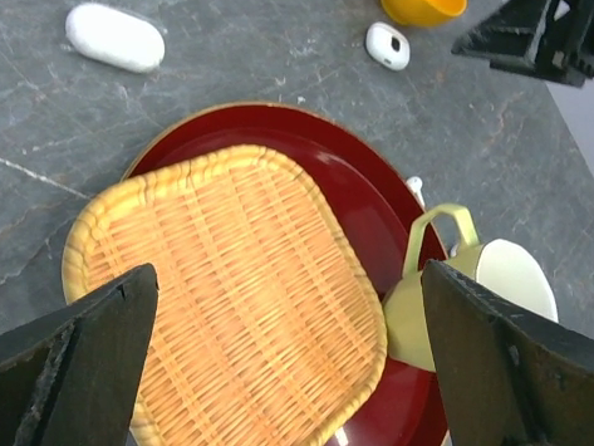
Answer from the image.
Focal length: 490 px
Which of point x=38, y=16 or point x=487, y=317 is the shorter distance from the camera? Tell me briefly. point x=487, y=317
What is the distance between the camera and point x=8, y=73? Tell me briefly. Maybe 30.7cm.
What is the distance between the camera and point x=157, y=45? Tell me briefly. About 35.3cm from the camera.
